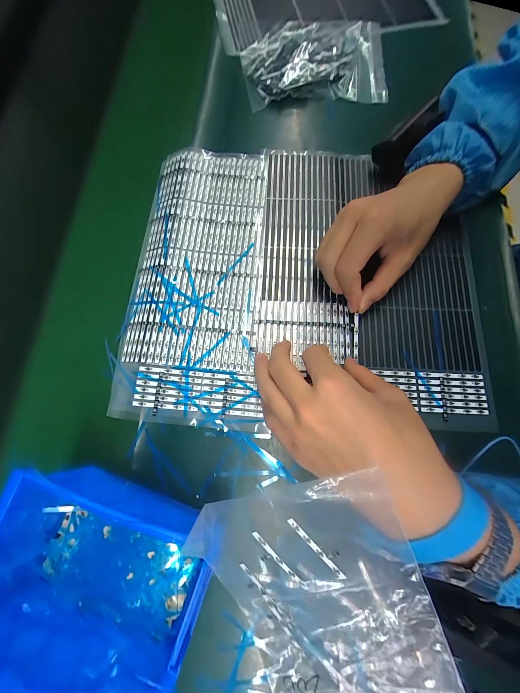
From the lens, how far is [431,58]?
1.215 ft

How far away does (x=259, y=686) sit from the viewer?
19.6 centimetres

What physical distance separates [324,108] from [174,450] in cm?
44.8

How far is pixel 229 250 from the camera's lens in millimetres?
284

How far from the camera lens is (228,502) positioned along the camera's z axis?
22.7cm

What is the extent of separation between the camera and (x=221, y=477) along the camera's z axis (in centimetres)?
23.2

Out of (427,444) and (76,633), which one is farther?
(76,633)

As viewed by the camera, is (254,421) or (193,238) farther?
(193,238)

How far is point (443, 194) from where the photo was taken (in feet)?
0.773

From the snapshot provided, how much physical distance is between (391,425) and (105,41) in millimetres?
759

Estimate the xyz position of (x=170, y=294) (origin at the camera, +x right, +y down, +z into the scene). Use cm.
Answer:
(-9.1, -5.3, 26.8)

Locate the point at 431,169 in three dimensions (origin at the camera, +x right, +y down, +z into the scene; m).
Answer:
(0.162, -0.167, 0.248)

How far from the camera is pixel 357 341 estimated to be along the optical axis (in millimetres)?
256

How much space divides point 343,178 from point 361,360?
22.0 cm

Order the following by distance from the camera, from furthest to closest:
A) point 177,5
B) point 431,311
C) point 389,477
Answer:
point 177,5, point 431,311, point 389,477

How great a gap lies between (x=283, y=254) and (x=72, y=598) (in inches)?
13.48

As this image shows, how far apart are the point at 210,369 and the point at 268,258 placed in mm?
133

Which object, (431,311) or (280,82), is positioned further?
(280,82)

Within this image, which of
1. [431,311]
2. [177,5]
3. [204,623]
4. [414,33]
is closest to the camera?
[204,623]

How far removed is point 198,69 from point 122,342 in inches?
17.69

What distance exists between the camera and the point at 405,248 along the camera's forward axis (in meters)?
0.234

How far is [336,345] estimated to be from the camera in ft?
0.842

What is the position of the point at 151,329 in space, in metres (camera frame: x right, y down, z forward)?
(-0.107, -0.017, 0.259)
